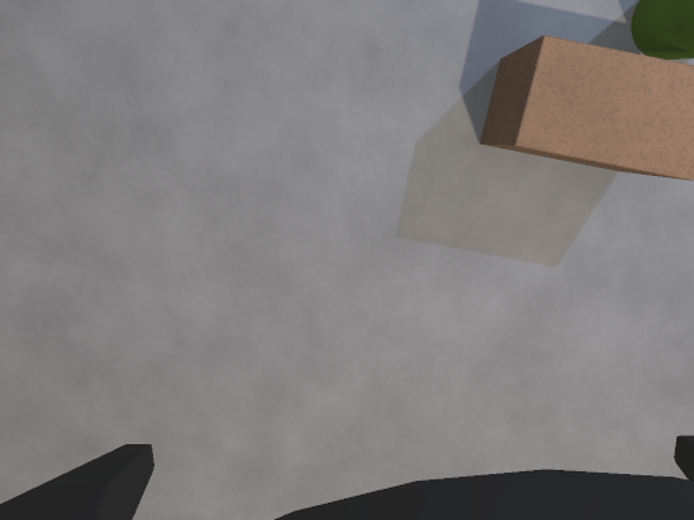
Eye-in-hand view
Input: How far off is the box at pixel (594,107) from whoever took this picture (millimeters)? Just the number.
Output: 321
Input: Work out how the tool tip must move in its own frame to touch point (515,56). Answer in millimeters. Just the number. Positive means right and down and forward.
Output: [107, -118, 306]
Input: the move, not forward, that aims the claw at the box at pixel (594,107) (millimeters)? Just the number. Count right and down as positive.
Output: [143, -78]
Input: Tell me whether point (72,211) is left or right of the end effector.
Output: left
Input: would 700 mm of forward travel leave the gripper short of point (407,202)
Return a boolean.
Output: False
Input: Camera distance of point (72,211) (millimeters)? Just the number.
Output: 444
